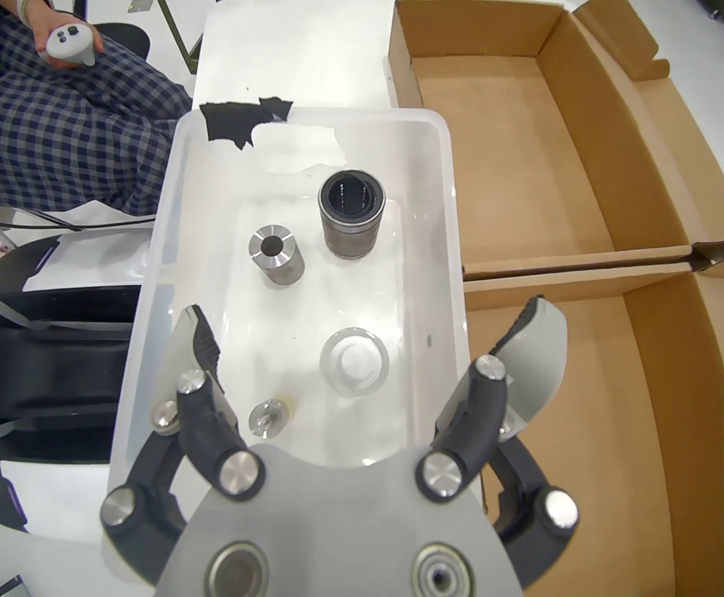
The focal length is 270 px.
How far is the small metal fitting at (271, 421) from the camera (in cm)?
19.9
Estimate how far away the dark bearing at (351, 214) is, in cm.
20.2
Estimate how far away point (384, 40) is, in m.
0.345
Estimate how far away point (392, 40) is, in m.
0.296
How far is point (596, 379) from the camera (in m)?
0.236
